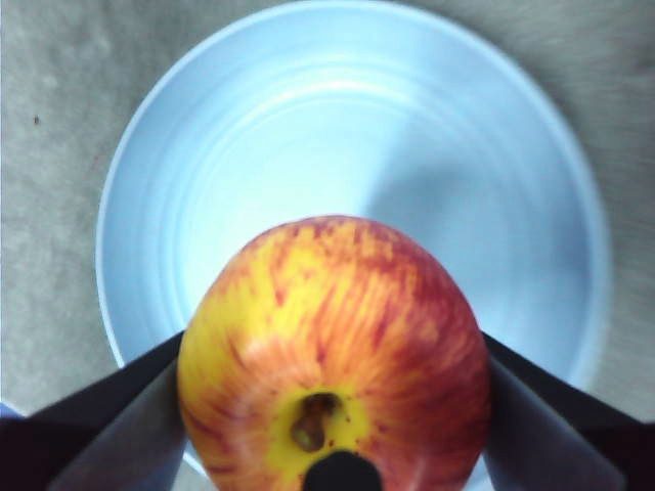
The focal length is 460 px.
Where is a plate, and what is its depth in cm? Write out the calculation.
Pixel: (372, 109)
Endpoints: (109, 176), (597, 199)
Size in the image = sqrt((597 - 109)^2 + (199 - 176)^2) = 489 px
Real size ≈ 19.7 cm
Depth = focal length * real size / size in the image = 460 * 19.7 / 489 = 18.5 cm
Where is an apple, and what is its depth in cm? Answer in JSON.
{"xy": [333, 340], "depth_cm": 8.3}
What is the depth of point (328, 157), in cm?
20.0
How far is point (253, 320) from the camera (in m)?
0.084
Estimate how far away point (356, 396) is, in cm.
8.6
